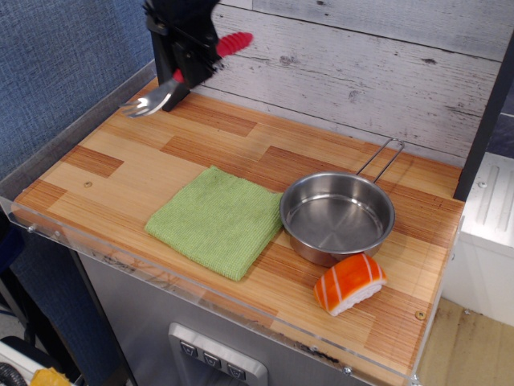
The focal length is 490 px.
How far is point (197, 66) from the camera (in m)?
0.408
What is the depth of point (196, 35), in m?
0.362
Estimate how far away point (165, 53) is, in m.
0.419
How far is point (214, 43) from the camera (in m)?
0.357
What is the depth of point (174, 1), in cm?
35.6
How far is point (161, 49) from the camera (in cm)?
41.4
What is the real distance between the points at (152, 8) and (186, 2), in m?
0.035
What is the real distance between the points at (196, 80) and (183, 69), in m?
0.019
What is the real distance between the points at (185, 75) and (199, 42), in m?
0.052
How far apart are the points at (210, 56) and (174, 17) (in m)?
0.039
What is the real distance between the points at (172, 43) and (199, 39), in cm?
6.7
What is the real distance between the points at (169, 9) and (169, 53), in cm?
6.7
